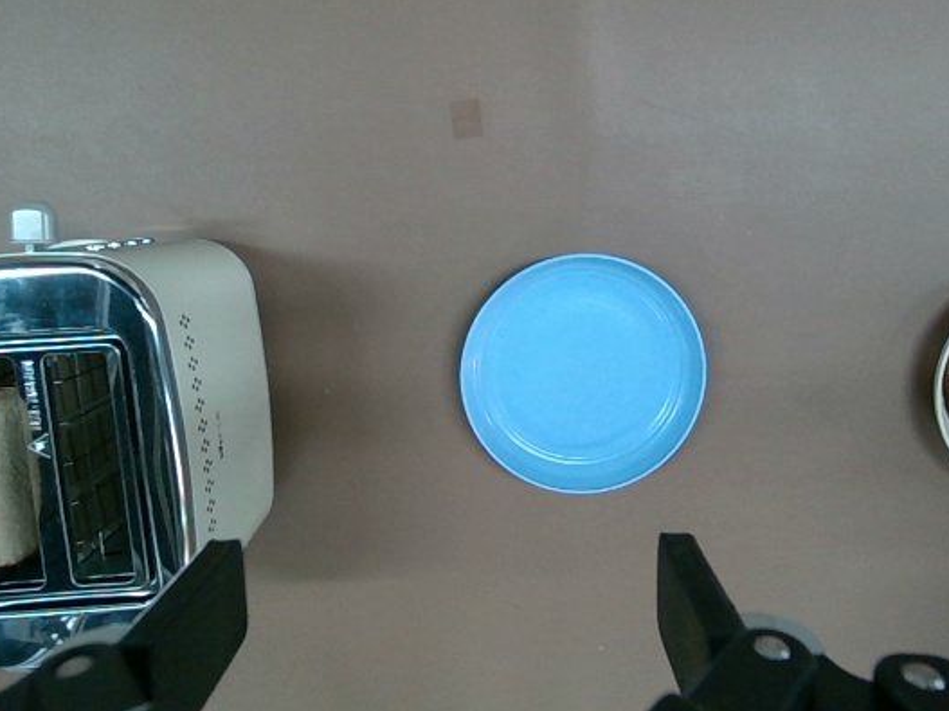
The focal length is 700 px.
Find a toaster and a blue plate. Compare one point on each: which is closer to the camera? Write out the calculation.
Toaster: at (128, 342), depth ~ 38.8 cm
Blue plate: at (586, 360), depth ~ 57.6 cm
Comparison: 38.8 < 57.6
Closer to the camera: toaster
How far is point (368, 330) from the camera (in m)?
0.57
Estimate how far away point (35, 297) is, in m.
0.38
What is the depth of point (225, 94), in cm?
54.6
